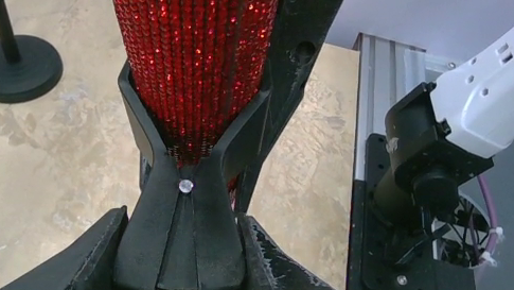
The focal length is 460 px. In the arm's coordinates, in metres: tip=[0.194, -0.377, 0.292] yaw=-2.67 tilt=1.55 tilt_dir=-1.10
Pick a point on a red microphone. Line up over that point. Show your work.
Red microphone: at (200, 28)
Spot straight below the gripper: below the picture
Error right in the picture ≈ 0.001 m
Error up in the picture ≈ 0.015 m
Picture right, in the arm's axes = (cos(yaw), sin(yaw)) = (cos(-2.67), sin(-2.67)) = (-0.891, -0.454)
Picture up, in the arm's axes = (-sin(yaw), cos(yaw)) = (0.454, -0.891)
Move = error right * picture right + error up * picture up = 0.001 * (-0.891, -0.454) + 0.015 * (0.454, -0.891) = (0.006, -0.014) m
New position = tip + move = (0.194, -0.377) + (0.006, -0.014) = (0.200, -0.391) m
Length of the move = sqrt(0.006^2 + (-0.014)^2) = 0.015 m
Lined up before the move (within 0.02 m)? 0.015 < 0.02, so yes
